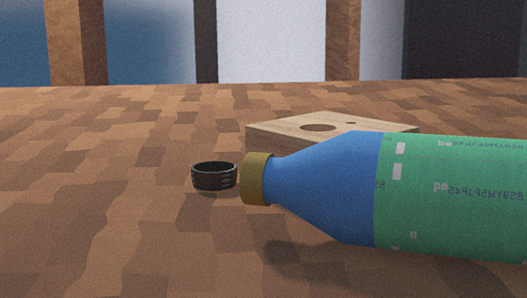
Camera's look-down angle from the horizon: 14°
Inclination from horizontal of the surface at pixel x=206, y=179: 88°
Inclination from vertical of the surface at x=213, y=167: 3°
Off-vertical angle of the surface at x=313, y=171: 30°
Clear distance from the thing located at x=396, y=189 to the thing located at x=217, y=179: 0.07 metres
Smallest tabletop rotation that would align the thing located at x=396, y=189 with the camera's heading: 71°
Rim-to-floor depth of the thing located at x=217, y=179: 0.01 metres
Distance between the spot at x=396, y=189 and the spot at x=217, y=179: 0.16 metres
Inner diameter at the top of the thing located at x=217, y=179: 0.03 metres
